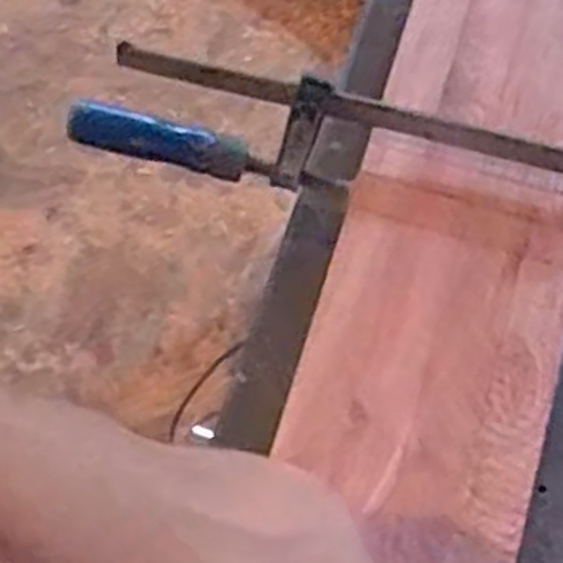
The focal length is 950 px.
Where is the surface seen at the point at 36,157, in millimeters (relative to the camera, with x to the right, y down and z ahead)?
(-374, -190, 1425)

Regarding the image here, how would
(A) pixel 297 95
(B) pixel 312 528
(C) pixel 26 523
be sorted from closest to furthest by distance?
(C) pixel 26 523 < (B) pixel 312 528 < (A) pixel 297 95

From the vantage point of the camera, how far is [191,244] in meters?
1.413

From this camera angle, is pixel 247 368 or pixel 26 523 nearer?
pixel 26 523

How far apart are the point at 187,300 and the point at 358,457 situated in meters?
0.996

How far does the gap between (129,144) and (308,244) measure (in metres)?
0.125

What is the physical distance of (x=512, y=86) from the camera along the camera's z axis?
0.483 m

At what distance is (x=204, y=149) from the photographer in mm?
495

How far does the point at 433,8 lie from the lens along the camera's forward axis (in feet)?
1.614

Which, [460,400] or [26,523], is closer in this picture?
[26,523]

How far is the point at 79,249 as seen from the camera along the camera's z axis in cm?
140.2

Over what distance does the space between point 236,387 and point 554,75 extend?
0.777ft

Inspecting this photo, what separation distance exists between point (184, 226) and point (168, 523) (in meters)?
1.148

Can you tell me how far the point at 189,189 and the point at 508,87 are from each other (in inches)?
38.16

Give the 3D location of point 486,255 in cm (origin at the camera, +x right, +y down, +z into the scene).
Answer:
(9.6, -1.2, 45.1)

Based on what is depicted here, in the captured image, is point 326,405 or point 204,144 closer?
point 326,405

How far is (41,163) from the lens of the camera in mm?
1424

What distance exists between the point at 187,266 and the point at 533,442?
1.022m

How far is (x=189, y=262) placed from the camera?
141.1cm

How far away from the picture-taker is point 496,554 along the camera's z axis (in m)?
0.406

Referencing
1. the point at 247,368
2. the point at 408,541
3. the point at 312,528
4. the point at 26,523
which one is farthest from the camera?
the point at 247,368

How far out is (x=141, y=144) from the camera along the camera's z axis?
0.492 metres

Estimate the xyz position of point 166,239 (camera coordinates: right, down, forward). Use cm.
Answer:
(-17.2, -6.3, 140.8)
